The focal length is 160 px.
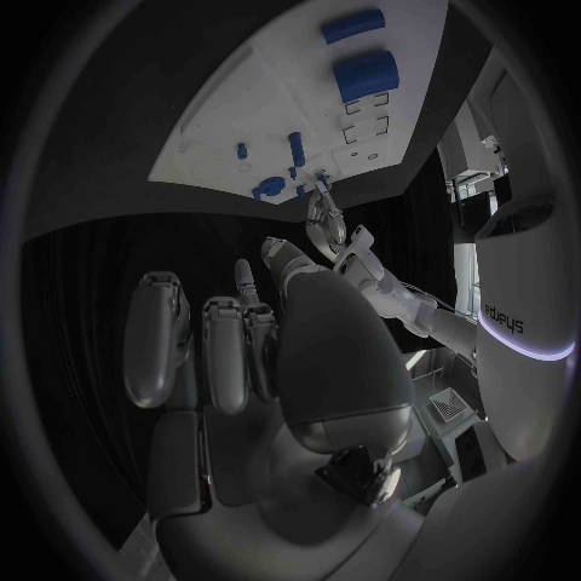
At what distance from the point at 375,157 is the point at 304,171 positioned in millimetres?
158

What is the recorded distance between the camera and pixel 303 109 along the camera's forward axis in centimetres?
15.2

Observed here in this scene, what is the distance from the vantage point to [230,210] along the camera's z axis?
1.448 feet

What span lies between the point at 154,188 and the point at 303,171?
11.62 inches

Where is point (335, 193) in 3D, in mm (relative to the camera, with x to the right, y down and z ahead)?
(172, -267, 511)

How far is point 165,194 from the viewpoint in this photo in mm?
240

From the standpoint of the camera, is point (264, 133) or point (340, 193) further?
point (340, 193)

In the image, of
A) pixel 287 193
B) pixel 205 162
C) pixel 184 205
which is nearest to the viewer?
pixel 205 162

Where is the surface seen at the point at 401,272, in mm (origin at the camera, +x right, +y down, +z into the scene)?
(1028, -117, 1238)

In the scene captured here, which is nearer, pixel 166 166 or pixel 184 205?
pixel 166 166

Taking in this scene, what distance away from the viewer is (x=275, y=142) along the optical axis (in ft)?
0.624

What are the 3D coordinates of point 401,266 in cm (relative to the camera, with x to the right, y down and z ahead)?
(102.1, -16.0, 122.8)

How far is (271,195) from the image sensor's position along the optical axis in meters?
0.355

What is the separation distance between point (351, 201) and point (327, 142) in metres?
0.484

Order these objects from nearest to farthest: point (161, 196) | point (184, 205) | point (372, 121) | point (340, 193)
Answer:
point (372, 121) < point (161, 196) < point (184, 205) < point (340, 193)

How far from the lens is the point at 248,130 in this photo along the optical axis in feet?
0.510

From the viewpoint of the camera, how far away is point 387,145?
0.230 m

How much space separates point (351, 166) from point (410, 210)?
1270 mm

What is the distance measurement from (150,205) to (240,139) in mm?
231

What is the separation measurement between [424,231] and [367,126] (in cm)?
146.7

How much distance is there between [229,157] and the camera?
21.4 centimetres

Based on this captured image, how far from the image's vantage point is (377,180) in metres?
0.434

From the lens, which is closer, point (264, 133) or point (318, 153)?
point (264, 133)
